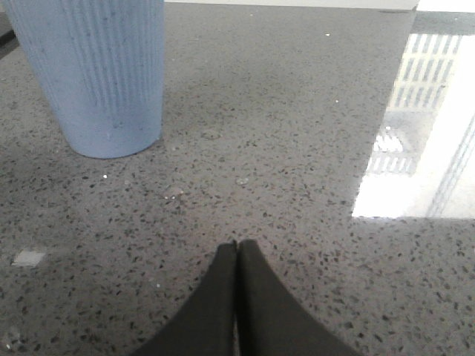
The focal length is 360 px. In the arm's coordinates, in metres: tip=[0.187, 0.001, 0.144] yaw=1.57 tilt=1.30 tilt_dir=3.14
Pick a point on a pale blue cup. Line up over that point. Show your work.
Pale blue cup: pixel (93, 70)
Where the gripper would land: (242, 323)
Error right in the picture ≈ -0.067 m
Error up in the picture ≈ 0.088 m
Picture right, in the arm's axes = (cos(yaw), sin(yaw)) = (cos(1.57), sin(1.57)) = (0.001, 1.000)
Picture up, in the arm's axes = (-sin(yaw), cos(yaw)) = (-1.000, 0.001)
Move = error right * picture right + error up * picture up = -0.067 * (0.001, 1.000) + 0.088 * (-1.000, 0.001) = (-0.088, -0.067) m
Goal = tip + move = (0.187, 0.001) + (-0.088, -0.067) = (0.099, -0.066) m
Distance to move = sqrt((-0.088)^2 + (-0.067)^2) = 0.111 m
Lined up before the move (within 0.02 m)? 0.111 >= 0.02, so no
